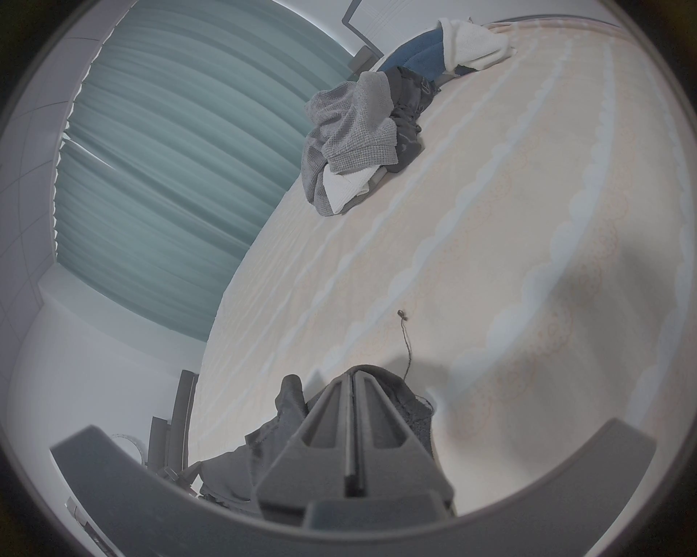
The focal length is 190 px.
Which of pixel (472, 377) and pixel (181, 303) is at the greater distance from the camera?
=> pixel (181, 303)
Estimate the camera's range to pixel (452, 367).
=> around 88 millimetres
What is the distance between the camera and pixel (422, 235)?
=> around 145 millimetres
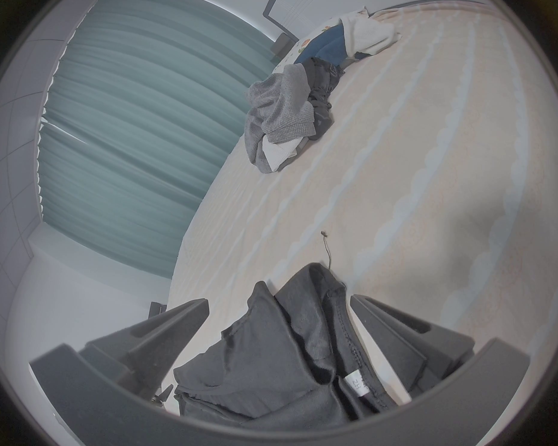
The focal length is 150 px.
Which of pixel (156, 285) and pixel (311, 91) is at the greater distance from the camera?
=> pixel (156, 285)
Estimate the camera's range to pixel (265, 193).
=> around 326 millimetres
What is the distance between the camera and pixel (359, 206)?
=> around 148 millimetres
